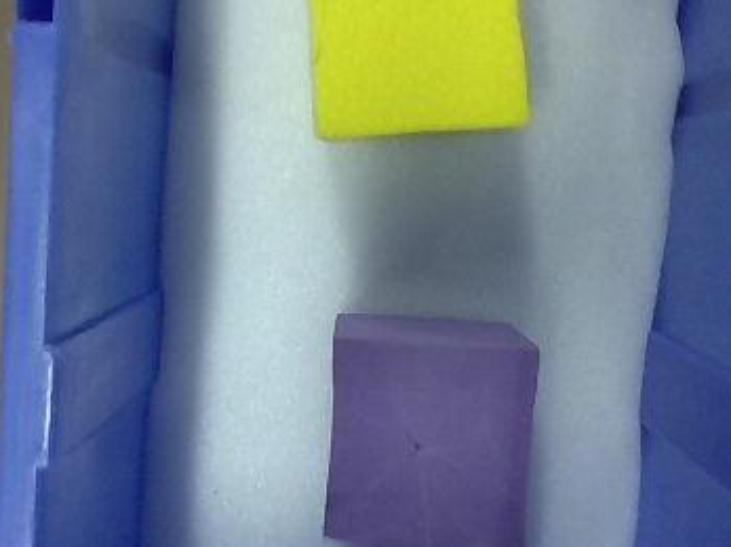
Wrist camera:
The vector from the yellow block near <418, 17> to the purple block near <430, 434> has a length of 11.6cm.
From where the picture was taken, the purple block near <430, 434> is about 27.5cm away.
Of the two, the yellow block near <418, 17> and pixel <230, 11>, the farther is pixel <230, 11>.
From the viewpoint of this photo, pixel <616, 354> is 33.5cm away.
